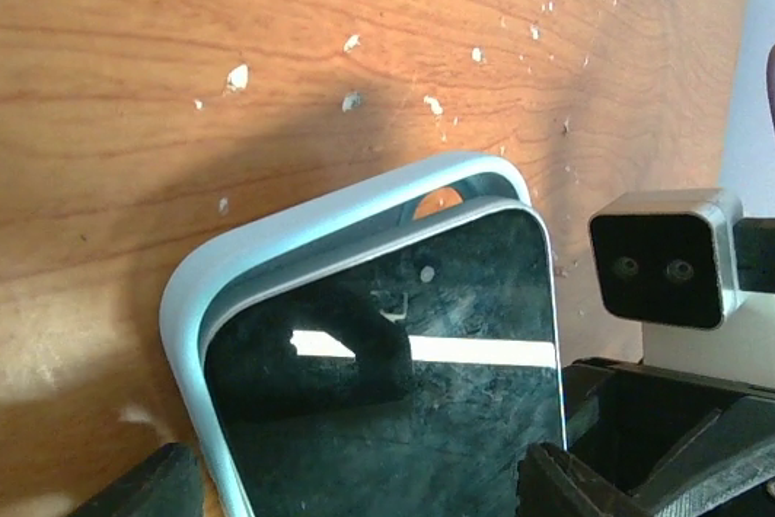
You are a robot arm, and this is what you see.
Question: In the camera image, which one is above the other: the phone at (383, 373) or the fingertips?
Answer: the phone at (383, 373)

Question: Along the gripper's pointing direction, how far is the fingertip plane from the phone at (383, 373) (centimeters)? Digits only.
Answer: 1.0

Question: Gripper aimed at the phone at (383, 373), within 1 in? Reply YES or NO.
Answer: YES

